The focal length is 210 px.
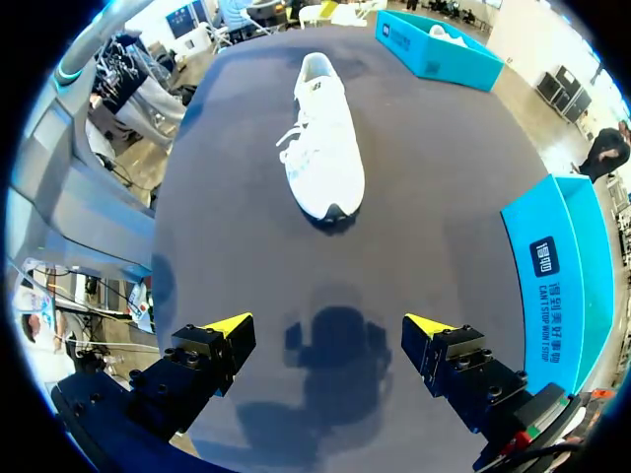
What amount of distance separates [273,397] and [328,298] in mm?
168

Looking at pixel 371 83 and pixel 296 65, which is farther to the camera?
pixel 296 65

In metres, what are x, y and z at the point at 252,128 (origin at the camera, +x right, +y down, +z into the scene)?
(-0.151, -0.225, 0.345)

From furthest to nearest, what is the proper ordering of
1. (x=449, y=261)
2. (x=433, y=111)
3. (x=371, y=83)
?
(x=371, y=83) → (x=433, y=111) → (x=449, y=261)

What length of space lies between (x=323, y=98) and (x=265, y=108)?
8.01 inches

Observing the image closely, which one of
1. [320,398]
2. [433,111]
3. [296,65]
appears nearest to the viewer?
[320,398]

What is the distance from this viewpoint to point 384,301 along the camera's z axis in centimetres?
25.4

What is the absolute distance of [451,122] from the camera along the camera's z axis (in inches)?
13.25

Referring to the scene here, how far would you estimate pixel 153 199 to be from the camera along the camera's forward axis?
799 millimetres

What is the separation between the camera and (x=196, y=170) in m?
0.325

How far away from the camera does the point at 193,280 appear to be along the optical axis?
10.59 inches

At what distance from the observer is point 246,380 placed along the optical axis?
0.228 m

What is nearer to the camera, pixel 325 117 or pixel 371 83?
pixel 325 117

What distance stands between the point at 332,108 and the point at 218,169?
22.9 centimetres

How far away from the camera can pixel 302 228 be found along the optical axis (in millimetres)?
284

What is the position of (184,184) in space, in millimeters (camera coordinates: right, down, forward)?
(-279, -112, 319)

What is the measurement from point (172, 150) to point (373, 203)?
47.1 cm

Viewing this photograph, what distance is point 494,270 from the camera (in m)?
0.254

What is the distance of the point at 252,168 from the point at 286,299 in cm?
22.0

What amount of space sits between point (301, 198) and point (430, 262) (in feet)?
0.636

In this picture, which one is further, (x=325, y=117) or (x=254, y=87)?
(x=254, y=87)

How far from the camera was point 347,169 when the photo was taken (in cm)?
23.5

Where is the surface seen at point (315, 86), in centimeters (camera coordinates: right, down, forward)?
(-1.9, -22.0, 23.1)
